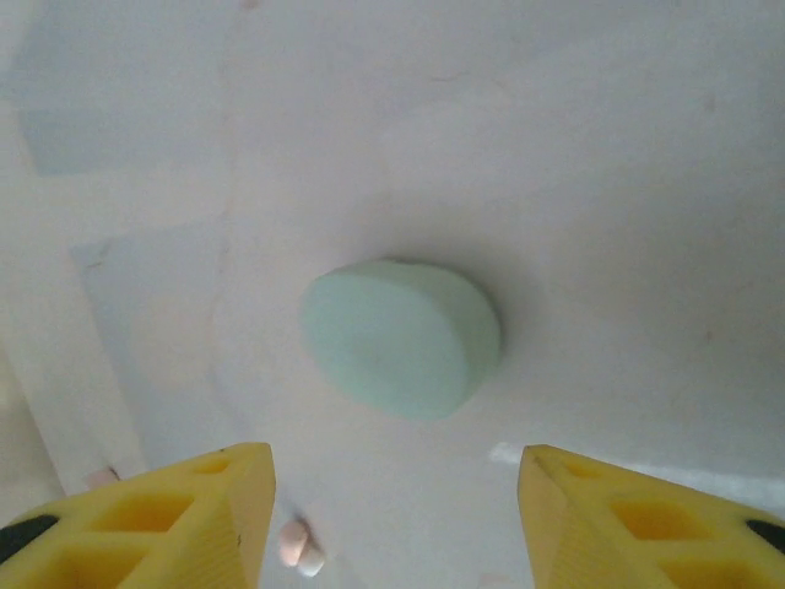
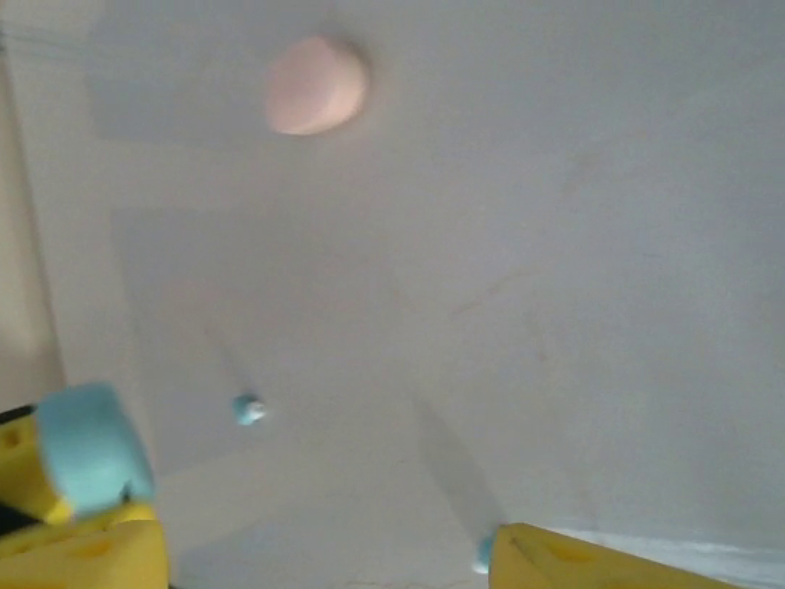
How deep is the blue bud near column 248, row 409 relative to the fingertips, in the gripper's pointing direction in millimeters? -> 254 millimetres forward.
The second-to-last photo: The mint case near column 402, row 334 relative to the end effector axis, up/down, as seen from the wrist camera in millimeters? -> Target offset 7 millimetres up.
